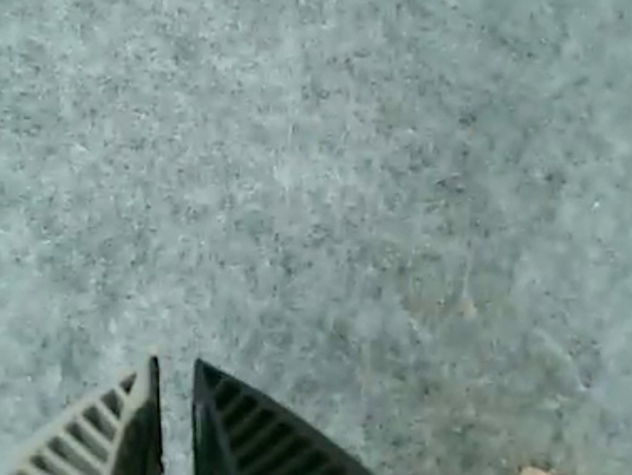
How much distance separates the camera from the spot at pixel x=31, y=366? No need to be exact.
Estimated at 17 cm.
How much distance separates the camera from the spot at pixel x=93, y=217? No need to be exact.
Estimated at 18 cm.
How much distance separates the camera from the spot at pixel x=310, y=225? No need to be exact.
Estimated at 19 cm.
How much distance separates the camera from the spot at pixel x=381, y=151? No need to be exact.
Estimated at 20 cm.
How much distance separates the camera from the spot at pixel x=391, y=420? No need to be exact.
Estimated at 19 cm.
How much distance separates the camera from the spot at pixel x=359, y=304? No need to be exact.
Estimated at 19 cm.
